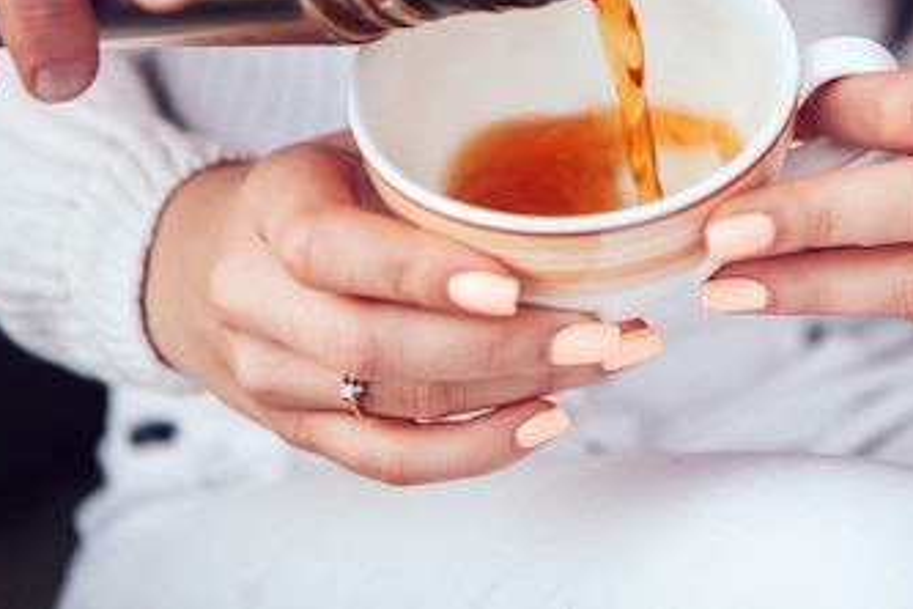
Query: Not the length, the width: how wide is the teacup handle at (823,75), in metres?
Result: About 0.020 m.
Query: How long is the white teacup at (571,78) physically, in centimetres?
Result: About 11.1 cm.
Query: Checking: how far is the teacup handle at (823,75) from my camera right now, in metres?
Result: 0.471 m, roughly.
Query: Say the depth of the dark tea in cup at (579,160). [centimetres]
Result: Roughly 52.2 cm from the viewpoint.
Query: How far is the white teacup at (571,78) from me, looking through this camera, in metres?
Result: I'd say 0.521 m.
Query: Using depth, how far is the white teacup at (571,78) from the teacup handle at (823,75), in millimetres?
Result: Around 75 mm, point to point.
